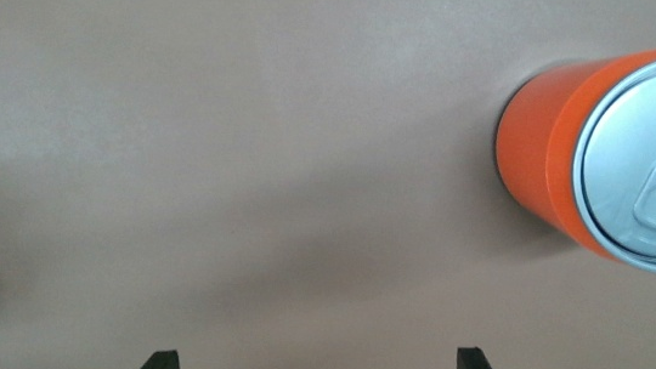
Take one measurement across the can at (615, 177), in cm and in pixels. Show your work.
Actual size ≈ 15.7 cm
Edges: (615, 58), (615, 259)
Size in pixels = 259 − 58 = 201 px
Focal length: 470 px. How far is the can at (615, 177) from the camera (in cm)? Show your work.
Distance = focal length × actual size / size in pixels = 470 × 15.7 / 201 = 36.7 cm
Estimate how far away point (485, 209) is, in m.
0.564
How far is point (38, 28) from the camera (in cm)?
55.3
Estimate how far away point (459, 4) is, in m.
0.521
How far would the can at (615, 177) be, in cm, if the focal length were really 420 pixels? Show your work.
Distance = focal length × actual size / size in pixels = 420 × 15.7 / 201 = 32.8 cm
